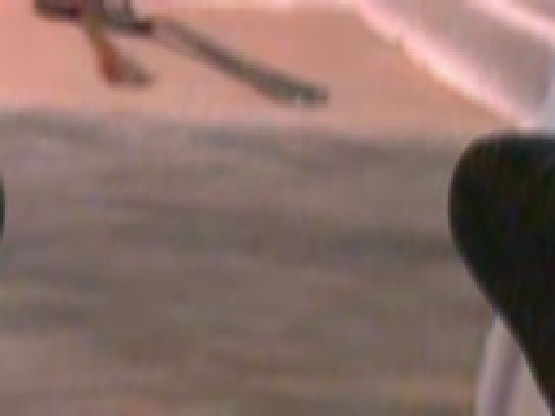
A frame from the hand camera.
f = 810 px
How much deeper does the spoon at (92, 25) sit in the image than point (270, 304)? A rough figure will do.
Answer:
0.08 m.
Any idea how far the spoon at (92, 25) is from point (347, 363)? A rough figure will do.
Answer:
Roughly 0.19 m.
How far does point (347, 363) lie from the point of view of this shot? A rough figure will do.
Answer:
Approximately 0.31 m.
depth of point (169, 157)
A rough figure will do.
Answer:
0.27 m.
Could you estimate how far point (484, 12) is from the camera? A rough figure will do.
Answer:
Roughly 0.34 m from the viewpoint.
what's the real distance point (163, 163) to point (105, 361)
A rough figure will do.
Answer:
0.08 m
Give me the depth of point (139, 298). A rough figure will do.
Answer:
Roughly 0.29 m from the viewpoint.
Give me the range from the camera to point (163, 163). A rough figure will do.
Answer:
0.27 m, roughly.
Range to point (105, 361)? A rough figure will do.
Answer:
Depth: 0.30 m.
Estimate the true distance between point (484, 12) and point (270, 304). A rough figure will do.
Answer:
Around 0.15 m, point to point.
